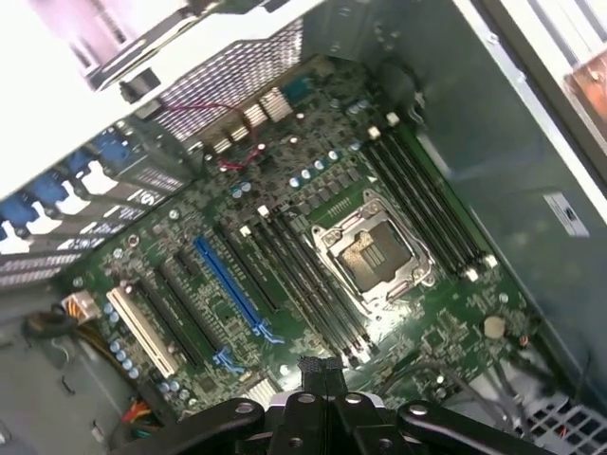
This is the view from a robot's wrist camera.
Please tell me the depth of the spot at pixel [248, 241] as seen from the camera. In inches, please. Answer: 12.8 in
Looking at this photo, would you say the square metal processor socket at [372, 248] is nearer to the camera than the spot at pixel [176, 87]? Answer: no
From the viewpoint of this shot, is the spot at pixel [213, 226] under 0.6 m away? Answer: yes
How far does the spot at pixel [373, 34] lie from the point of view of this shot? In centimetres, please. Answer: 25.1 cm
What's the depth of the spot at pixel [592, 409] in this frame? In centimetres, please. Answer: 31.4 cm
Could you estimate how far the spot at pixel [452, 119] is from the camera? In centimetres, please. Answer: 27.1 cm
